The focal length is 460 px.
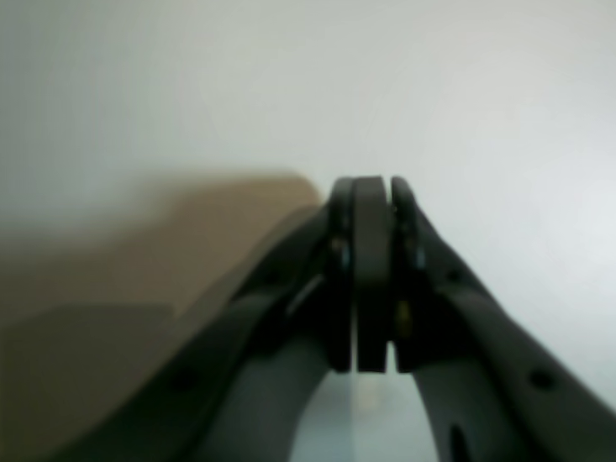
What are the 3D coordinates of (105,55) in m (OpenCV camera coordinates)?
(-0.057, -0.050, 0.139)

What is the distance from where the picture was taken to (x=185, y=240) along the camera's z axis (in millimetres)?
141

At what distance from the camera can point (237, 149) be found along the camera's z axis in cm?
13.7

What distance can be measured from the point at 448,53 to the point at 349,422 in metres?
0.114

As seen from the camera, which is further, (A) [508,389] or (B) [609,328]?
(B) [609,328]

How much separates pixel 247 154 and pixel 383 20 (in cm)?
5.6

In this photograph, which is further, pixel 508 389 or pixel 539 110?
pixel 539 110

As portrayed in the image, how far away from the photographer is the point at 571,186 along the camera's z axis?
12.7 cm

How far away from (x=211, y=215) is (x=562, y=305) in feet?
0.356

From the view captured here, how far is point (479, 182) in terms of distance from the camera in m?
0.130

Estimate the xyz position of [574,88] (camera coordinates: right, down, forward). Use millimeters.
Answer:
(79, -42, 126)

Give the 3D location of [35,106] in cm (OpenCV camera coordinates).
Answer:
(-7.7, -3.6, 14.2)

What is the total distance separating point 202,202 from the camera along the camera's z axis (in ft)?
0.459

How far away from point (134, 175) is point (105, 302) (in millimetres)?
39

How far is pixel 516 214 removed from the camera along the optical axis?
129 millimetres

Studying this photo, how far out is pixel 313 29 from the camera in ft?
0.436

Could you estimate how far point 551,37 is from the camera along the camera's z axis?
12.7cm

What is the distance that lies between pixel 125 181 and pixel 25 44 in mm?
48

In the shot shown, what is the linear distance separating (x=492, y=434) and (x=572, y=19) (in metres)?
0.124

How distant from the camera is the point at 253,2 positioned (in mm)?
134
